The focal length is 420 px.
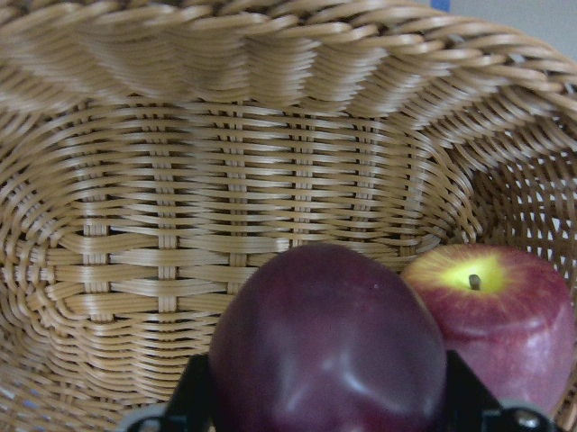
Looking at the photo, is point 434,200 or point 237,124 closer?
point 237,124

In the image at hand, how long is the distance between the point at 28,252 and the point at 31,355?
0.188ft

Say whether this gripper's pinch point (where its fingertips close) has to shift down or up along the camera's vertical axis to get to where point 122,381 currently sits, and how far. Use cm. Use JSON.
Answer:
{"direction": "down", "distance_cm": 3.1}

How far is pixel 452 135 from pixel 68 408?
0.781 ft

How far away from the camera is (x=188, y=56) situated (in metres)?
0.150

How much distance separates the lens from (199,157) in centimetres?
19.4

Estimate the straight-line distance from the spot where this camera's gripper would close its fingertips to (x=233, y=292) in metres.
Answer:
0.072

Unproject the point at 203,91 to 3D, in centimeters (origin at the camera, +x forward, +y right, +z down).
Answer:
(18.0, -3.7, -5.4)

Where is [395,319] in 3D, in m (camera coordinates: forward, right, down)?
(0.134, 0.033, 0.033)

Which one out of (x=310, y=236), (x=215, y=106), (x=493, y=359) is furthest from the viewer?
(x=310, y=236)

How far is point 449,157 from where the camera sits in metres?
0.221

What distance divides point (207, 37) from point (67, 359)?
17.8 centimetres

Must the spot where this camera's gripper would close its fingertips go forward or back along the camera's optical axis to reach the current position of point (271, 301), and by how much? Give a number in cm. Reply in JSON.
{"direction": "back", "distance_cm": 2.3}

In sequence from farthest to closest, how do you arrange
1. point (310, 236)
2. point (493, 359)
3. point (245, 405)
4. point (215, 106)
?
point (310, 236) → point (215, 106) → point (493, 359) → point (245, 405)

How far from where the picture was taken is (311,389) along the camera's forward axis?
0.121m

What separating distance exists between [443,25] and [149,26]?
0.093 meters

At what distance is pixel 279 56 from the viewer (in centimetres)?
14.9

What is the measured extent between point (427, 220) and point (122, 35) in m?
0.166

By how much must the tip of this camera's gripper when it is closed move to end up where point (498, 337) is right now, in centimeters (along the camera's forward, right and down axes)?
(0.4, 7.0, -1.0)

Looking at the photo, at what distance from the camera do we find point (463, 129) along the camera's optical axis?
19.4cm

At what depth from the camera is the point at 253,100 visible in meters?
0.194

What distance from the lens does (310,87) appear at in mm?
177

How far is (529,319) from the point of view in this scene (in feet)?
0.542

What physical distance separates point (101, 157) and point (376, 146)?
12.8cm

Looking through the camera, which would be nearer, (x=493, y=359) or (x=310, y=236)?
(x=493, y=359)

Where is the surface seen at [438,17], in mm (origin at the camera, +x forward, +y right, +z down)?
(135, 48, -64)

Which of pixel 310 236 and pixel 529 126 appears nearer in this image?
pixel 529 126
